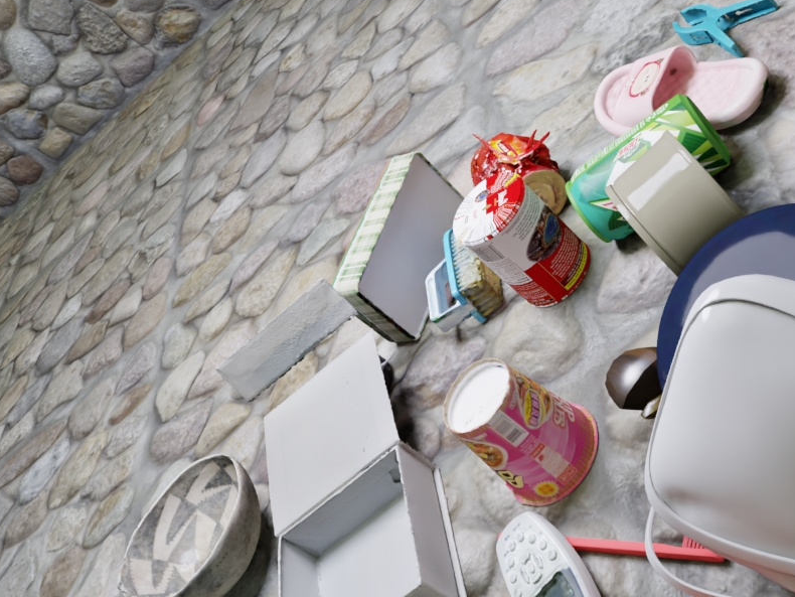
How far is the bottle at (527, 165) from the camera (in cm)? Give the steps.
Endpoints: (471, 178), (564, 179)
True size ≈ 10.4 cm
Size in pixels = √((564 − 471)² + (179 − 178)²) = 93 px
Focal length ≈ 920 px
Depth = focal length × true size ÷ size in pixels = 920 × 10.4 ÷ 93 = 102.9 cm
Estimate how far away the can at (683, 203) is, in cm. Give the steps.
Endpoints: (613, 172), (691, 258)
True size ≈ 9.8 cm
Size in pixels = √((691 − 613)² + (258 − 172)²) = 116 px
Depth = focal length × true size ÷ size in pixels = 920 × 9.8 ÷ 116 = 77.7 cm
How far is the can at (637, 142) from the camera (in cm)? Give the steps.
Endpoints: (581, 219), (710, 124)
True size ≈ 15.4 cm
Size in pixels = √((710 − 581)² + (219 − 124)²) = 160 px
Depth = focal length × true size ÷ size in pixels = 920 × 15.4 ÷ 160 = 88.5 cm
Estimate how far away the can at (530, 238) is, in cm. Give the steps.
Endpoints: (469, 192), (579, 285)
True size ≈ 14.3 cm
Size in pixels = √((579 − 469)² + (285 − 192)²) = 144 px
Depth = focal length × true size ÷ size in pixels = 920 × 14.3 ÷ 144 = 91.4 cm
